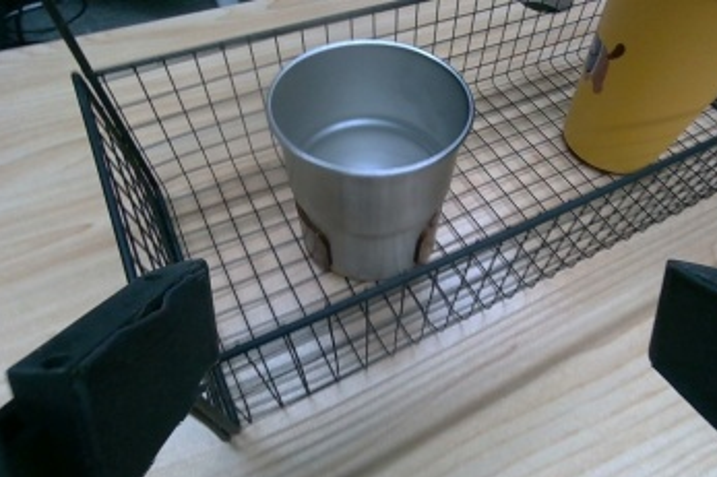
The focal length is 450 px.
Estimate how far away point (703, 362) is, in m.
0.074
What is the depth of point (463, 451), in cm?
18.4
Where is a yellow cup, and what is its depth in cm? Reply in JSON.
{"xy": [664, 79], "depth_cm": 20.9}
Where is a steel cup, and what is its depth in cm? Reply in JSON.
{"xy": [368, 155], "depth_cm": 23.9}
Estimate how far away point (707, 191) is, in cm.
26.6
